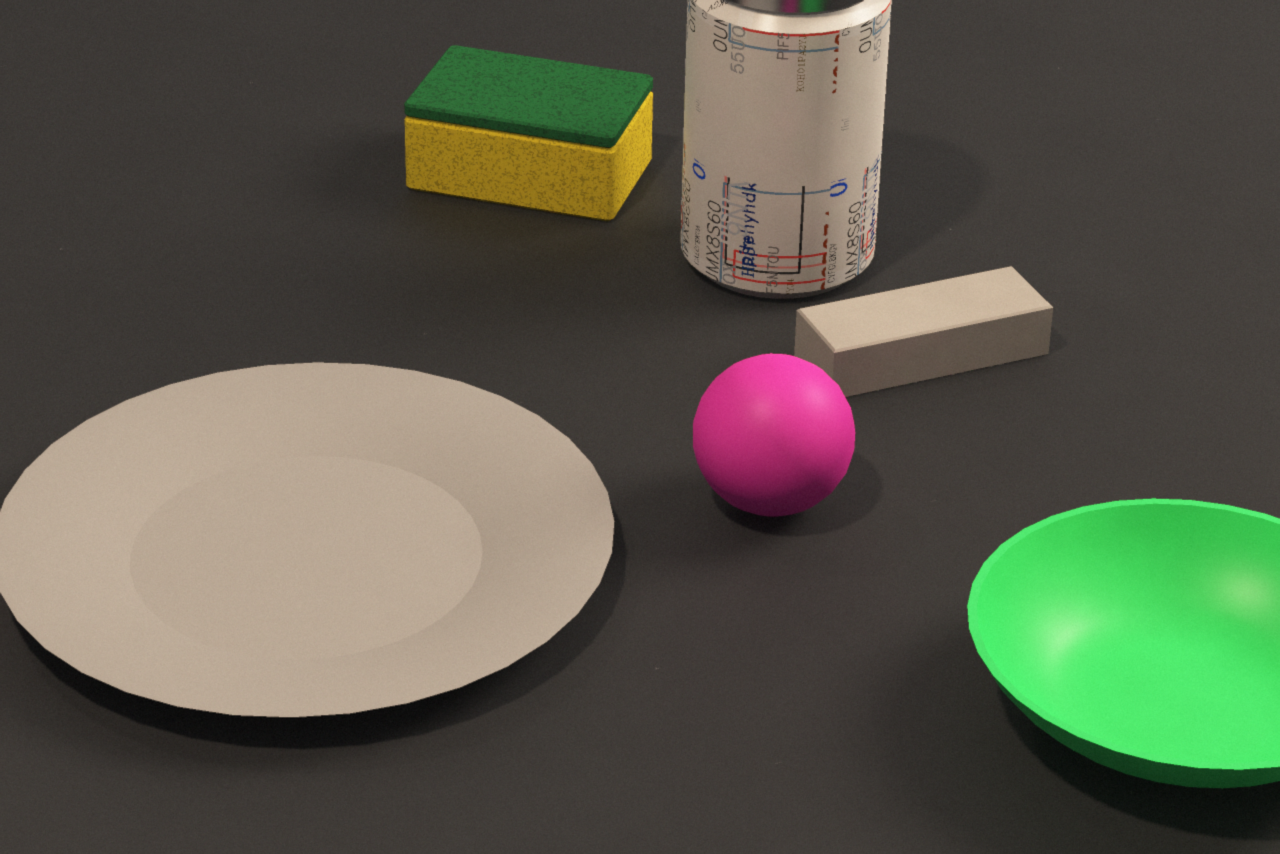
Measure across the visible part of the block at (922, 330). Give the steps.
Real size ≈ 3.7 cm
Edges: (914, 286), (932, 378)
Size in pixels = √((932 − 914)² + (378 − 286)²) = 94 px
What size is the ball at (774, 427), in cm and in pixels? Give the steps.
Real size ≈ 5.6 cm
Edges: (774, 354), (774, 515)
Size in pixels = 515 − 354 = 161 px
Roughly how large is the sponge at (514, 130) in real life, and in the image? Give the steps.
Real size ≈ 10.4 cm
Edges: (406, 114), (651, 151)
Size in pixels = √((651 − 406)² + (151 − 114)²) = 248 px
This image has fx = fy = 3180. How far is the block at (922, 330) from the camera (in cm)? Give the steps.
Distance from the camera = focal length × real size / size in pixels = 3180 × 3.7 / 94 = 125.2 cm
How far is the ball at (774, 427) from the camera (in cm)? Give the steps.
Distance from the camera = focal length × real size / size in pixels = 3180 × 5.6 / 161 = 110.6 cm
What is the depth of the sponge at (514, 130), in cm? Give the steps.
Distance from the camera = focal length × real size / size in pixels = 3180 × 10.4 / 248 = 133.4 cm
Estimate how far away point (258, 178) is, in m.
1.321
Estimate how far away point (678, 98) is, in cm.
138.8
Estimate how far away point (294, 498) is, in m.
1.117
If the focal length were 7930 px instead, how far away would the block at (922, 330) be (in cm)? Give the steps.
Distance from the camera = focal length × real size / size in pixels = 7930 × 3.7 / 94 = 312.1 cm
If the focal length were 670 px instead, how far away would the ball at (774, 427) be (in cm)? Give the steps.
Distance from the camera = focal length × real size / size in pixels = 670 × 5.6 / 161 = 23.3 cm
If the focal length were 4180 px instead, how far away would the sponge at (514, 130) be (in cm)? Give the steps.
Distance from the camera = focal length × real size / size in pixels = 4180 × 10.4 / 248 = 175.3 cm
